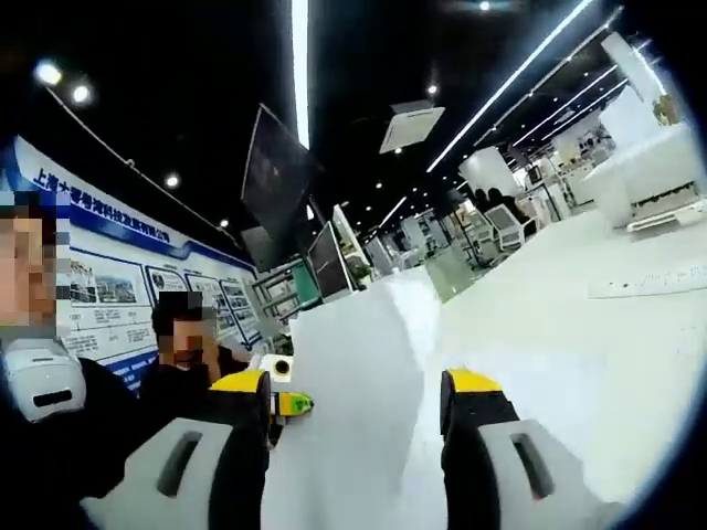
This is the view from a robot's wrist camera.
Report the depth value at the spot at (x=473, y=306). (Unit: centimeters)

Maybe 49.5 centimeters.

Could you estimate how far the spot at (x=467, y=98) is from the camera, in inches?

Roughly 110.5 inches.

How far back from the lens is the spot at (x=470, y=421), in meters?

It's roughly 0.061 meters from the lens.

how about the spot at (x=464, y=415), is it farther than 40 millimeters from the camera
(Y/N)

Y.

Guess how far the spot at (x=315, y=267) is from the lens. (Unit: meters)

It's about 1.006 meters away.

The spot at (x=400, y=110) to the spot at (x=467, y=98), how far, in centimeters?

I get 157.7 centimeters.

